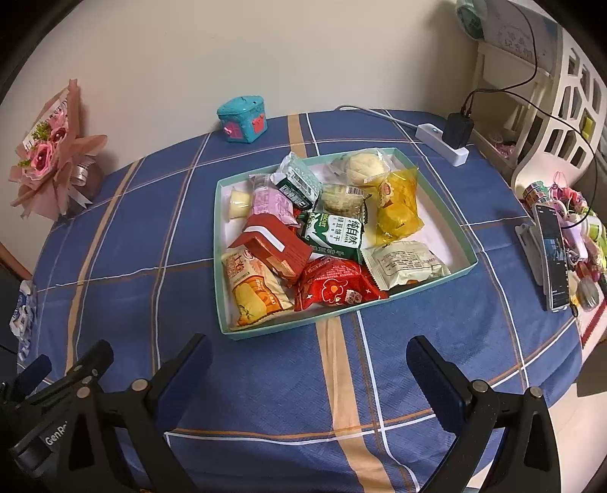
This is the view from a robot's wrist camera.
Query: Is the surface at 404,179 less than 20 cm out from the lens?
Result: no
Query: What is the distance between the surface at 378,215 and the surface at 266,192, measured point to point? Reply in plain English.
Result: Straight-line distance, the surface at 378,215 to the surface at 266,192: 13.4 cm.
Query: Tell me how far into the scene the surface at 378,215 sits, measured from the camera. Answer in a sentence.
Result: The photo places the surface at 378,215 at a depth of 26.2 cm.
Query: ok so the surface at 266,192 and the surface at 219,382, which one is further away from the camera in this shot
Answer in a sentence.
Result: Between the surface at 266,192 and the surface at 219,382, the greater distance from the camera belongs to the surface at 266,192.
Query: Report the depth value at the surface at 470,297. Answer in a sentence.
Result: The estimated depth of the surface at 470,297 from the camera is 23.0 cm.
Query: Would you say the surface at 441,116 lies more than 30 cm from where the camera is?
Result: yes
